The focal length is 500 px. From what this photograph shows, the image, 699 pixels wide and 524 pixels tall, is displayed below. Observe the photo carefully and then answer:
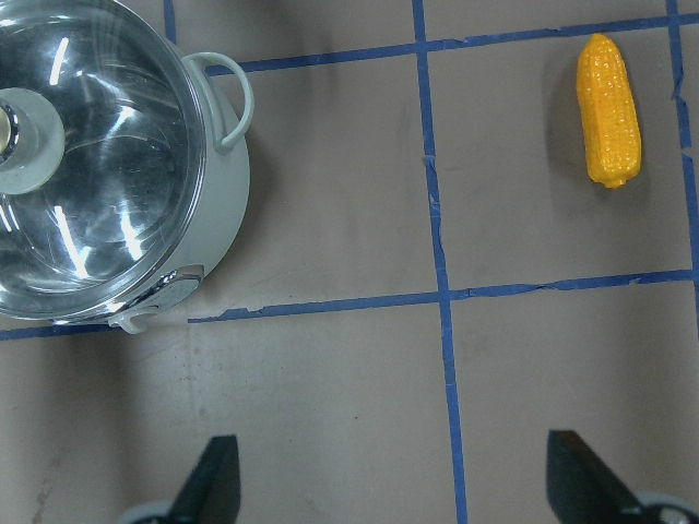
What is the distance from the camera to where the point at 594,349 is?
18.64 inches

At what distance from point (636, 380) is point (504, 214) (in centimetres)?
19.8

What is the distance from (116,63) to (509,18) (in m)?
0.353

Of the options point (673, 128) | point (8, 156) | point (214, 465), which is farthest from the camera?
point (673, 128)

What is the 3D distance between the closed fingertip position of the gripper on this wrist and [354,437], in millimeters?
344

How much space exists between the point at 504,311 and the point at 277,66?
0.320 meters

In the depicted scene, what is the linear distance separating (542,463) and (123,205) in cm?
45.1

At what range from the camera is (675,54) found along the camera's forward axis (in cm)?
46.9

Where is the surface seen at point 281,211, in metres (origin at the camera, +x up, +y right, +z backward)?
(0.046, -0.072, -0.489)

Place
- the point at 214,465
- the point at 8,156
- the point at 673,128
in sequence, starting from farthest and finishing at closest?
the point at 673,128 > the point at 8,156 > the point at 214,465

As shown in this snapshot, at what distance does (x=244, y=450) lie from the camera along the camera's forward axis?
1.611ft

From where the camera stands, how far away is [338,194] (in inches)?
19.13

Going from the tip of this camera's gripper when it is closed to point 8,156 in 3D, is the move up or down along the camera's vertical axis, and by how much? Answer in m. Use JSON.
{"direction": "up", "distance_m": 0.123}

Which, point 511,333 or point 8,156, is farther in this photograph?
point 511,333

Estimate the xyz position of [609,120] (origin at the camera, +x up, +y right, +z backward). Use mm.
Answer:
(119, 219, -435)

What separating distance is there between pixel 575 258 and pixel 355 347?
0.734 ft

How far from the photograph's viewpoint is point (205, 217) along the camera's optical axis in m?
0.385

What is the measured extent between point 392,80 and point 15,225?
355mm

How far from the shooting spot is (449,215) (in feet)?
1.576

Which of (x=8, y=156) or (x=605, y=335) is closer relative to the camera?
(x=8, y=156)

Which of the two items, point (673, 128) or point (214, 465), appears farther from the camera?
point (673, 128)

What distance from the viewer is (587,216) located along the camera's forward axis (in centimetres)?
47.4

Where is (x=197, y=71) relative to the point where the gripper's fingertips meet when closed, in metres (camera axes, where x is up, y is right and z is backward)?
(0.198, -0.128, -0.212)

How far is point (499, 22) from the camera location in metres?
0.477

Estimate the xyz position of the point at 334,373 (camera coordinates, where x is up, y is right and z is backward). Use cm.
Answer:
(-11.1, -2.1, -48.6)

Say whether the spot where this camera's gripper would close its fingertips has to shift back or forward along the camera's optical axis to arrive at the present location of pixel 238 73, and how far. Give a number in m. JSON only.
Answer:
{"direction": "forward", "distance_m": 0.212}

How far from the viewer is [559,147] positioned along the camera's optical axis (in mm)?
475
